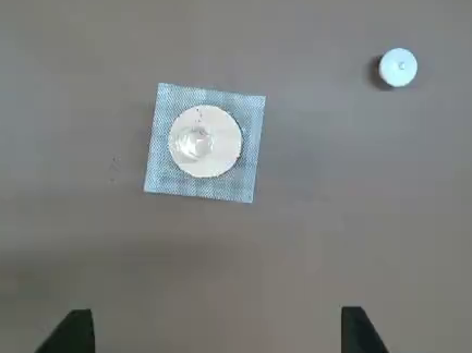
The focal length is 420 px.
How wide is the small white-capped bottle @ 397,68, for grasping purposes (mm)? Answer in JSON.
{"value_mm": 52}
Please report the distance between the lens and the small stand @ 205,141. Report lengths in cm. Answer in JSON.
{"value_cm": 48.0}
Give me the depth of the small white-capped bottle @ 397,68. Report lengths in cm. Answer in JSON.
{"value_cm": 57.7}
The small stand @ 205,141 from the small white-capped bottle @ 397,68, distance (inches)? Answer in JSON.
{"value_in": 11.5}
